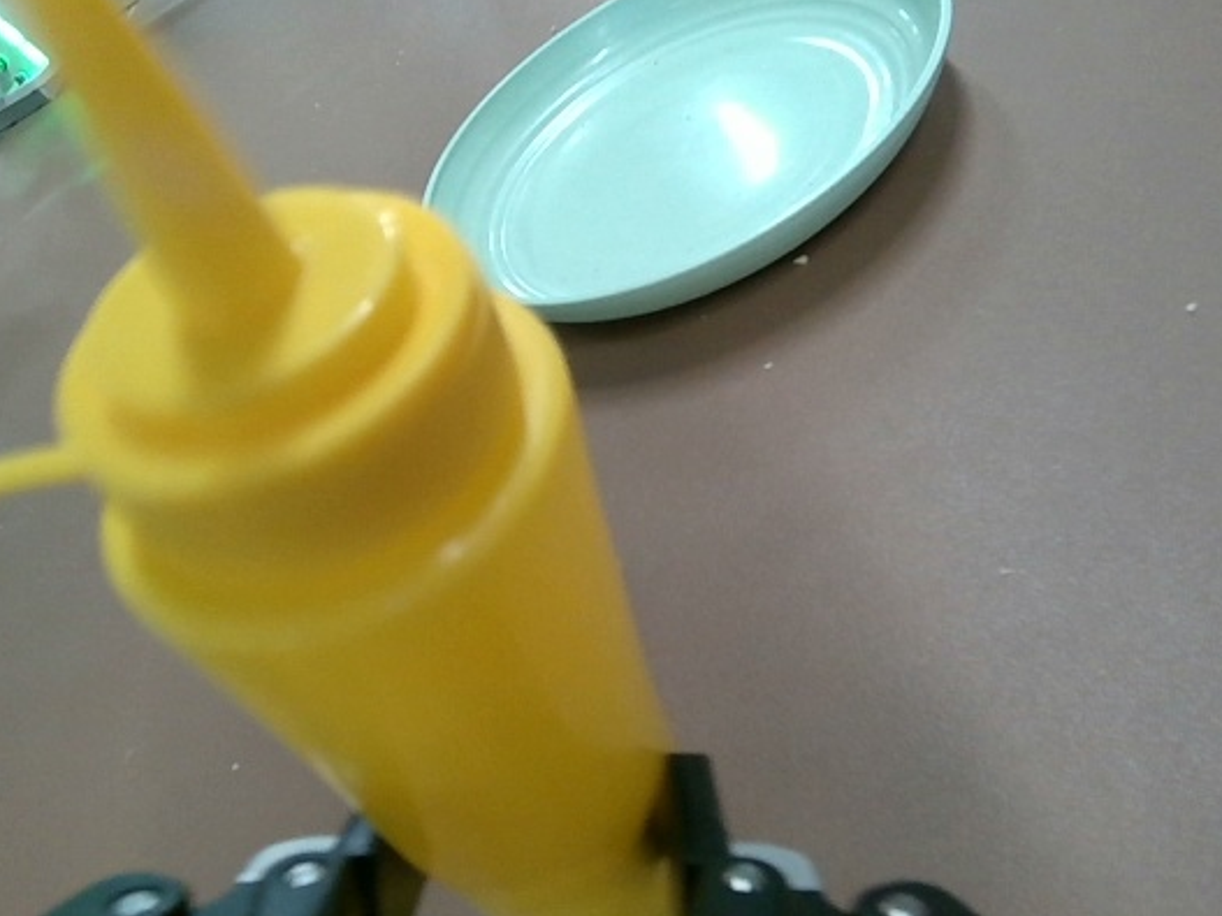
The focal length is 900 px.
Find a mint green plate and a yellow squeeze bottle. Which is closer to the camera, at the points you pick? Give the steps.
Mint green plate: pixel (696, 126), depth: about 33.5 cm
Yellow squeeze bottle: pixel (325, 432), depth: about 6.1 cm
Depths: 6.1 < 33.5
Closer: yellow squeeze bottle
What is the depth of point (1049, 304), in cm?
22.6
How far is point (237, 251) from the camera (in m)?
0.060
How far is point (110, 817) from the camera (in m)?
0.268
